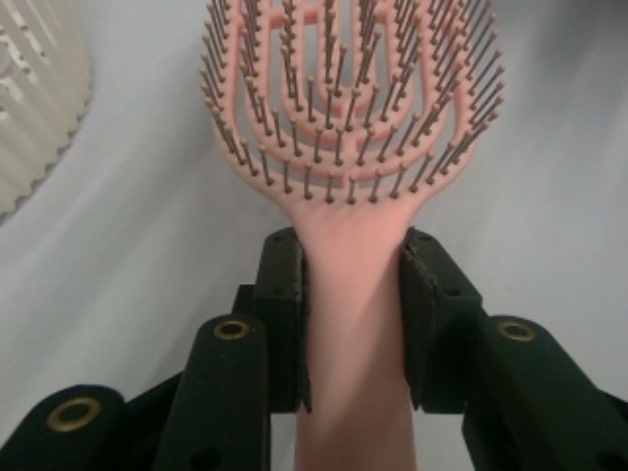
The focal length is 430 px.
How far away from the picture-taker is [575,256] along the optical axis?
0.16 metres

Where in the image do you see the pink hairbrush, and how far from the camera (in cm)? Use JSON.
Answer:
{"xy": [356, 126], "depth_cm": 9.0}

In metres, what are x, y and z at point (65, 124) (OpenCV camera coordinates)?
(-0.091, -0.041, 0.155)

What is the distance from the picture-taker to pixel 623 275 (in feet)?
0.50

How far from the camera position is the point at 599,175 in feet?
0.56

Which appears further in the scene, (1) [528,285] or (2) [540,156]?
(2) [540,156]

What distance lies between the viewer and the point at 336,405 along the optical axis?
87 millimetres

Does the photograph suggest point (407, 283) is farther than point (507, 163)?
No

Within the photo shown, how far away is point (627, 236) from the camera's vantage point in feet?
0.52

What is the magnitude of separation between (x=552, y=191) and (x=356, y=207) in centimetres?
11.2

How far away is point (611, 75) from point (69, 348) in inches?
9.63

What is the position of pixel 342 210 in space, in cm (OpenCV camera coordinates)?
(0.6, -0.5, 9.3)

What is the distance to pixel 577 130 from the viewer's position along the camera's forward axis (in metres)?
0.18

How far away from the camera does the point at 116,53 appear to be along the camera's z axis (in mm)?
184

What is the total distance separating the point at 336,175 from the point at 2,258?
5.02 inches

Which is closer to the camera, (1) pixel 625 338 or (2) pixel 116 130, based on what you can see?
(1) pixel 625 338

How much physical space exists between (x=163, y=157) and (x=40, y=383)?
0.287 ft

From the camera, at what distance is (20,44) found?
0.12 meters
